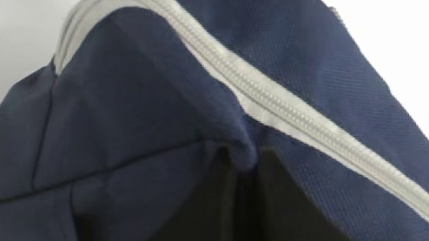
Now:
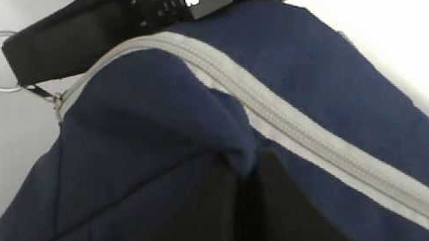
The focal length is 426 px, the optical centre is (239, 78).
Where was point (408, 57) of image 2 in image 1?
[382, 44]
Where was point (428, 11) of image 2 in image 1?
[409, 8]
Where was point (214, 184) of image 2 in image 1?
on the gripper
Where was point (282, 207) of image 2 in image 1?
on the gripper
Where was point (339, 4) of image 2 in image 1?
out of view
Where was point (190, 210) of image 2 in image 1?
on the gripper
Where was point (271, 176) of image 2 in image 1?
on the gripper
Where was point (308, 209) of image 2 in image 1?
on the gripper
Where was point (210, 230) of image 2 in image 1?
on the gripper
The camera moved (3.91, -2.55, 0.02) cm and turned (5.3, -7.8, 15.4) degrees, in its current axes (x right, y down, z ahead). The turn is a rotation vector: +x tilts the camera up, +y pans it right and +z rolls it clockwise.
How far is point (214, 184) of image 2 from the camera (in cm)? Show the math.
Same point in image 1: it moves with the camera, so can't triangulate
Estimated depth ≈ 9.4 cm
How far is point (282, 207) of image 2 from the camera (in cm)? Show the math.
Same point in image 1: it moves with the camera, so can't triangulate
Estimated depth ≈ 8.5 cm
